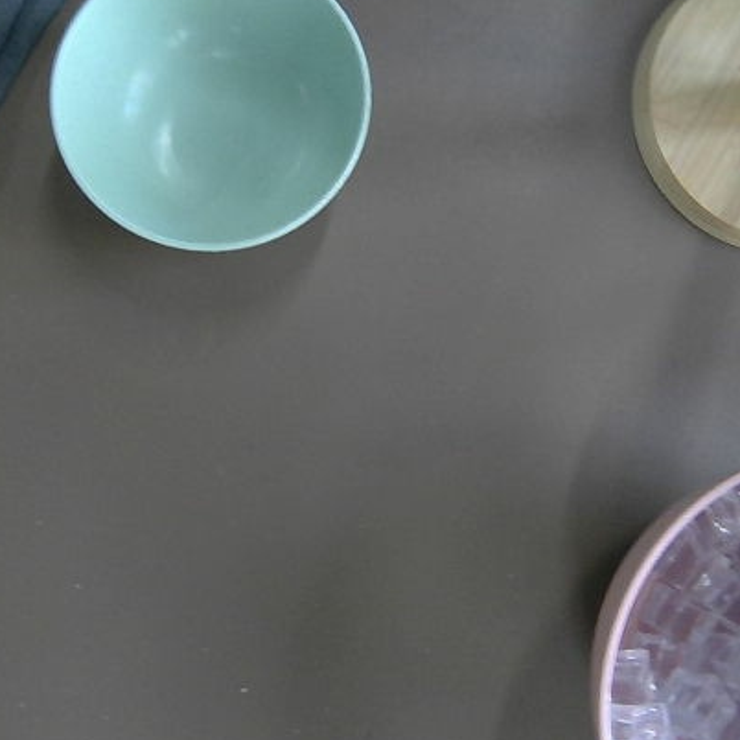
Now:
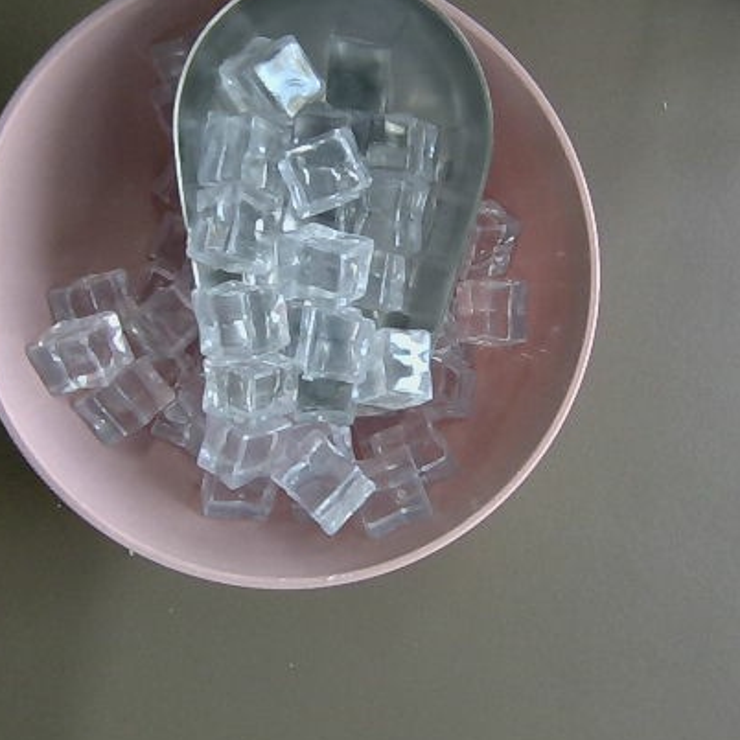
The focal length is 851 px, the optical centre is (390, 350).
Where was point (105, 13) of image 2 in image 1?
[722, 494]
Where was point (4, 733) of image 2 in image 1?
out of view
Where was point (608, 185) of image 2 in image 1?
out of view
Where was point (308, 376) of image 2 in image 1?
out of view
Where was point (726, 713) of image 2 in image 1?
out of view
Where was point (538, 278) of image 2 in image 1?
out of view
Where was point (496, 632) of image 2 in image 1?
out of view
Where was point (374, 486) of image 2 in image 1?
out of view
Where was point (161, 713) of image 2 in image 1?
out of view
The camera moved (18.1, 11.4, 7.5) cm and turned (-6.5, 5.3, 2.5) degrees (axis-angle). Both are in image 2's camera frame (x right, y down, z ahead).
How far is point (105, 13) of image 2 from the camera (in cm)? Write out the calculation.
Same point in image 1: (722, 494)
Lens distortion: small
Without the rotation = (722, 494) rotated by (6.5, -5.3, -2.5) degrees = (635, 381)
Parallax in x = 635 - 105 = 530 px
Pixels from centre = 635 - 390 = 245 px
Depth = (focal length * move right - pixels from centre * move ahead) / parallax = (851 * 18.1 - 245 * 7.5) / 530 = (15403.1 - 1837.5) / 530 = 13565.6 / 530 = 25.6 cm
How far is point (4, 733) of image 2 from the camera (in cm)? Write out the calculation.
Same point in image 1: out of view, so can't triangulate
Depth: about 35.0 cm
